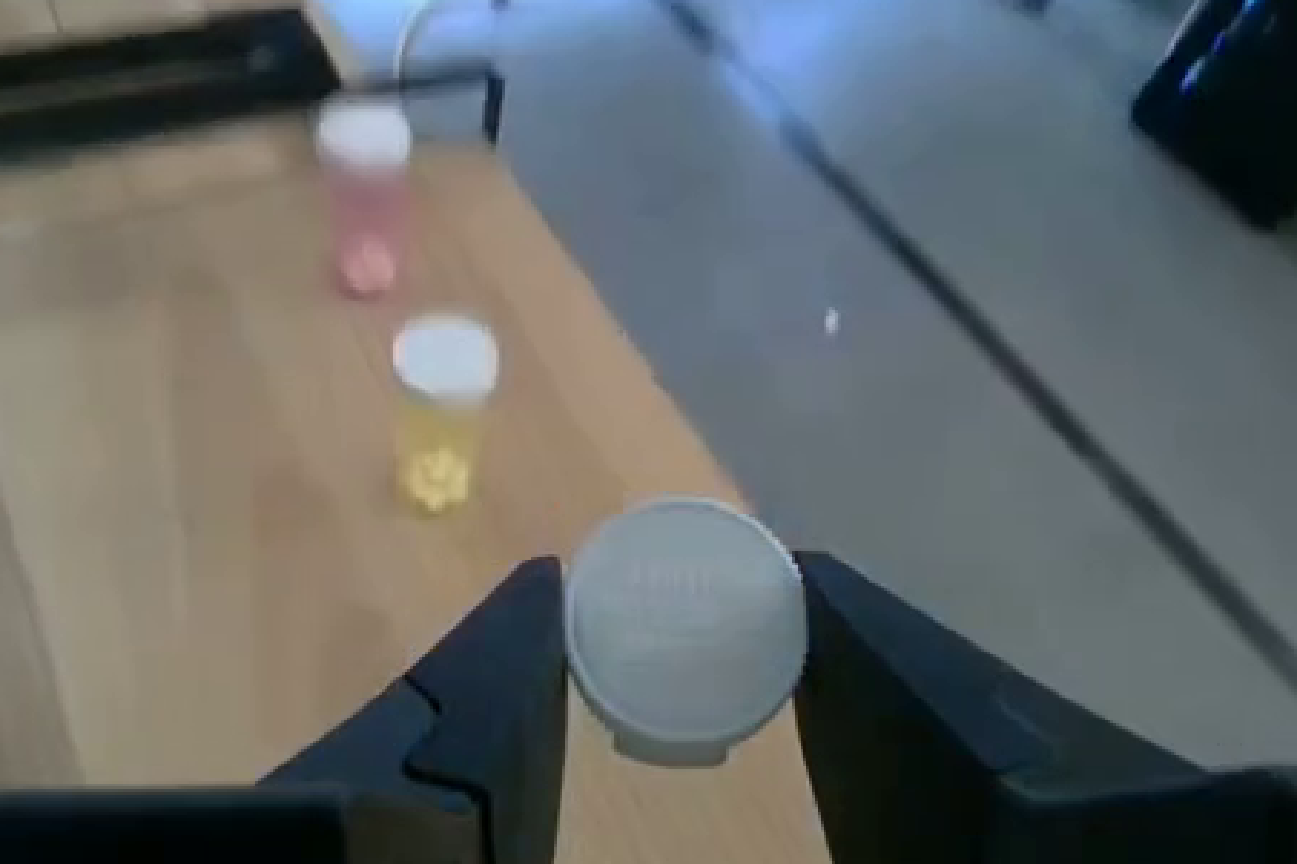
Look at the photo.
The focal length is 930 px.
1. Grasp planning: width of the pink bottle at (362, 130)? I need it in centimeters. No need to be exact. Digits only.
2
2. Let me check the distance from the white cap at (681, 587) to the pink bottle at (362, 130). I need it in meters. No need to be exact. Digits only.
0.22
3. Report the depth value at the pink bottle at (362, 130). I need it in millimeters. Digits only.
271
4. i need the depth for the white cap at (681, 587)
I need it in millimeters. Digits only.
96
